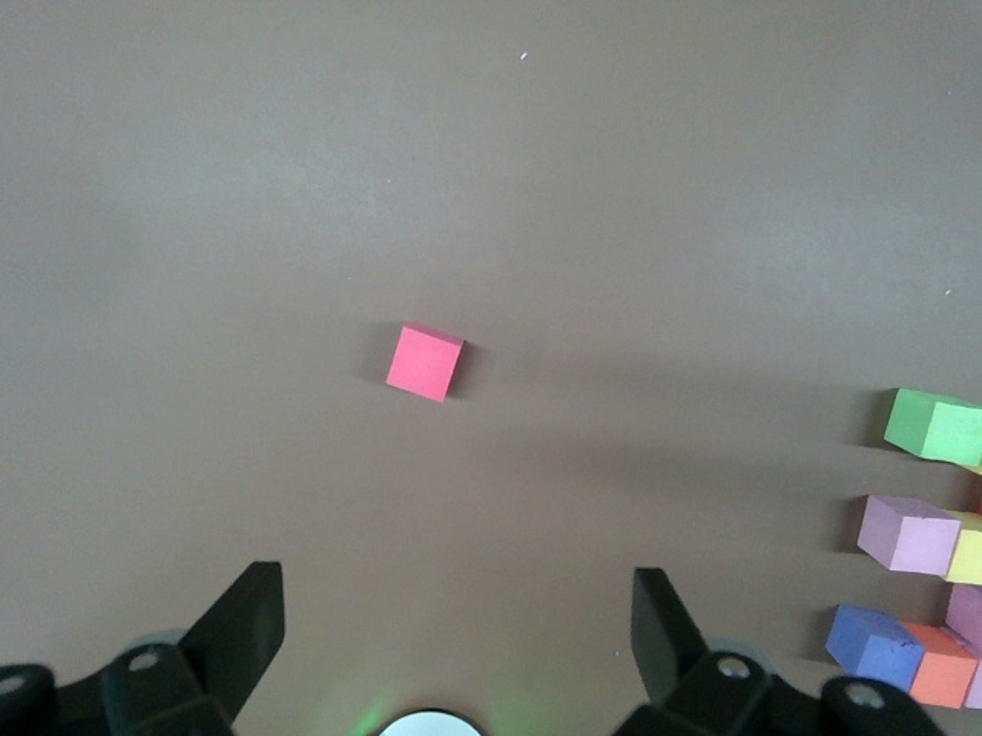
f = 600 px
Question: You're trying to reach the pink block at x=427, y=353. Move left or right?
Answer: Easy: left.

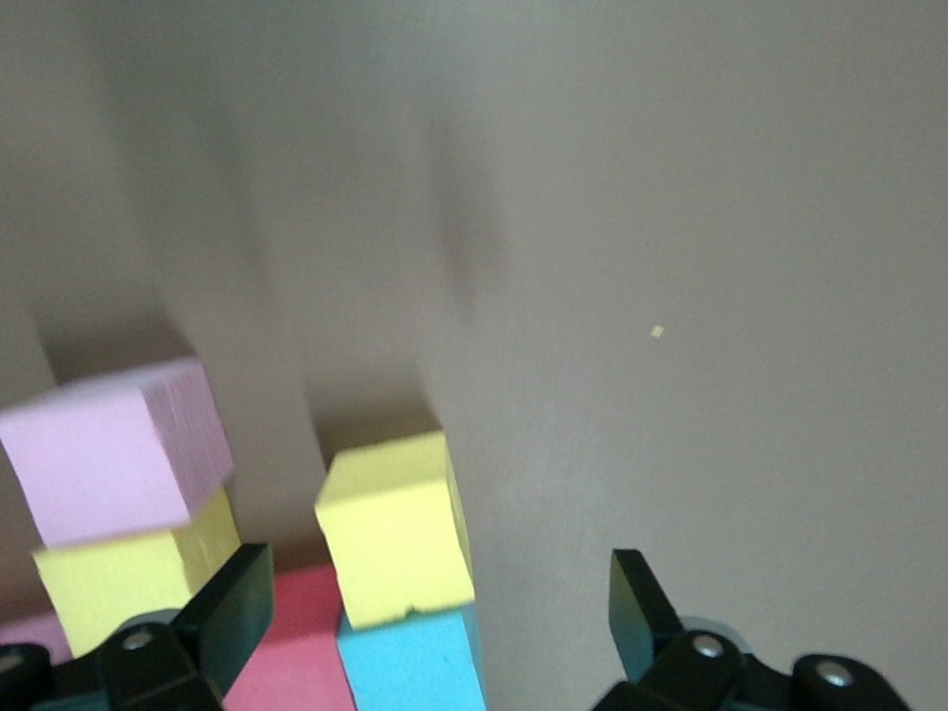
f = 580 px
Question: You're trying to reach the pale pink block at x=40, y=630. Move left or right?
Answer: Easy: left.

